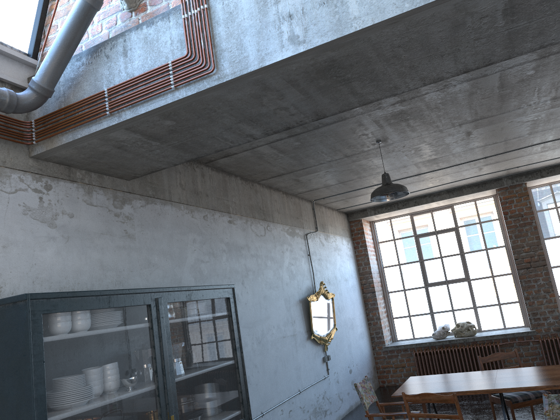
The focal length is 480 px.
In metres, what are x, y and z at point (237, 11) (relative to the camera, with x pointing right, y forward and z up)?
(-0.27, 3.08, 1.26)

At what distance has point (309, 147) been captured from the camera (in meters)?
6.11

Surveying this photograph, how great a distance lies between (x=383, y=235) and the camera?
1171 centimetres

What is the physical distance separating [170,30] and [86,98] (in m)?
0.82

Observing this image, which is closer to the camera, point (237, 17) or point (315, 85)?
point (237, 17)

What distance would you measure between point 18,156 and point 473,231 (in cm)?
958

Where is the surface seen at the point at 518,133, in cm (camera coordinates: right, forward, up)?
(342, 694, 109)

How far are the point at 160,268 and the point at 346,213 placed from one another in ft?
22.8

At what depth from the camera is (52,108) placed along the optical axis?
12.2 feet

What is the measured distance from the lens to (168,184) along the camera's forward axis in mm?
5338

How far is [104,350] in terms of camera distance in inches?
130

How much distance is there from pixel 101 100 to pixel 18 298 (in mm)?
1461

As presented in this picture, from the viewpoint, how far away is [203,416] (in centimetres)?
410

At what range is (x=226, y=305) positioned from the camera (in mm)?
4804

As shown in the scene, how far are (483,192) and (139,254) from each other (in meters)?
7.92

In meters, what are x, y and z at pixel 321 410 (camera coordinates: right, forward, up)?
(0.66, 7.63, -3.15)

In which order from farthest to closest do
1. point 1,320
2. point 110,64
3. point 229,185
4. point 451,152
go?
1. point 451,152
2. point 229,185
3. point 110,64
4. point 1,320

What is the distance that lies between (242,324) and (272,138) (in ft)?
7.66

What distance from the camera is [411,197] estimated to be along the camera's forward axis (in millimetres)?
10583

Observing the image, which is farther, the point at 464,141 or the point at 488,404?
the point at 488,404

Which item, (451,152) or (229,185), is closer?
(229,185)

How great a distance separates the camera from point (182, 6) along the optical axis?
10.6 feet

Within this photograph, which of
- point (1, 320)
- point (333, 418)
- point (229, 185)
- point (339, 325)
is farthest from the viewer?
point (339, 325)
